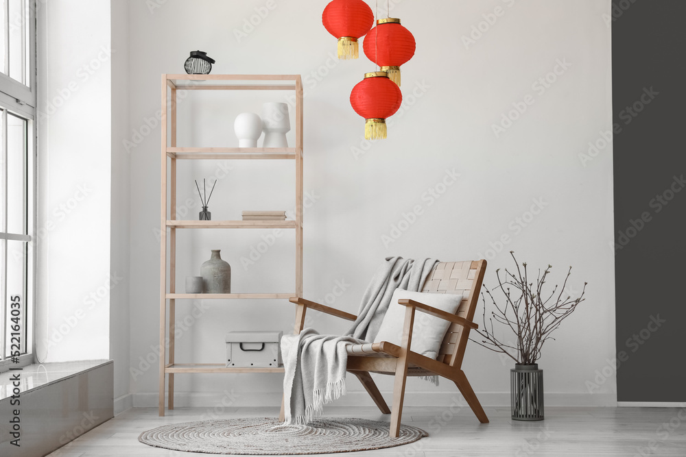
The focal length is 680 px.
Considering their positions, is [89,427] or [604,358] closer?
[89,427]

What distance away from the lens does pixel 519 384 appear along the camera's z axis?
10.7 ft

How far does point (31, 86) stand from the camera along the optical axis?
3406 millimetres

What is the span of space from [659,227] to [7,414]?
3.23 meters

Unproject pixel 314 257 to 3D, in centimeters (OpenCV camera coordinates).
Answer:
(-16, 17, 380)

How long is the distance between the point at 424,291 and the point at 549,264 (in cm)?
79

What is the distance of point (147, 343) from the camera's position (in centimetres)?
377

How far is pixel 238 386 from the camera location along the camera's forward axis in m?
3.75

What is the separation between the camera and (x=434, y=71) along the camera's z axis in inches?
152

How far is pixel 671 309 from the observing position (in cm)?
363

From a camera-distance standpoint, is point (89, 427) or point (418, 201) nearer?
point (89, 427)

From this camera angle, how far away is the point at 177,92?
12.6 ft

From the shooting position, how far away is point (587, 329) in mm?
3729

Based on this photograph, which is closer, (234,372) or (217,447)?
(217,447)

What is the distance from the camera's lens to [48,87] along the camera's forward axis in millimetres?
3488

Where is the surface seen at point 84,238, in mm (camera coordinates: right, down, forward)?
(-1322, 49, 3459)

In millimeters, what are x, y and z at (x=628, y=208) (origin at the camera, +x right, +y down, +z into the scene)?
(1572, -109, 3719)

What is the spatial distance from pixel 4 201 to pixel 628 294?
322cm

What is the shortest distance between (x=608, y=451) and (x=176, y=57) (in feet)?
9.80

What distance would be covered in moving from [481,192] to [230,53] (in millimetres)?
1643

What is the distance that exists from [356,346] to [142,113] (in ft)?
6.47
